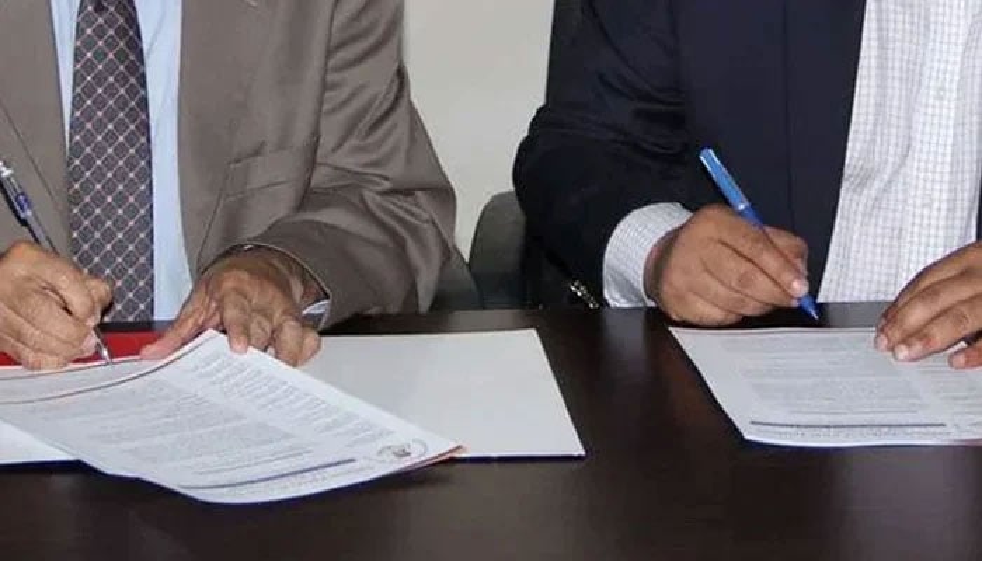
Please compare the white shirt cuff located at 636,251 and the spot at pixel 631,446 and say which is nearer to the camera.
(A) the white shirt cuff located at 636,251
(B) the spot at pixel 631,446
(B) the spot at pixel 631,446
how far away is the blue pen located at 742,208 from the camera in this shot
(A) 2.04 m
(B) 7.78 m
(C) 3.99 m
(A) 2.04 m
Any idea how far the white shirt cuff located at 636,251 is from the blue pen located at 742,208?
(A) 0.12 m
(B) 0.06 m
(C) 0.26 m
(A) 0.12 m
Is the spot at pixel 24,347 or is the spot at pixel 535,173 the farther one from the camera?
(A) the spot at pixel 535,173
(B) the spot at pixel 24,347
(A) the spot at pixel 535,173
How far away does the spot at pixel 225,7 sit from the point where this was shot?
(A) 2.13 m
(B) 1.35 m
(A) 2.13 m
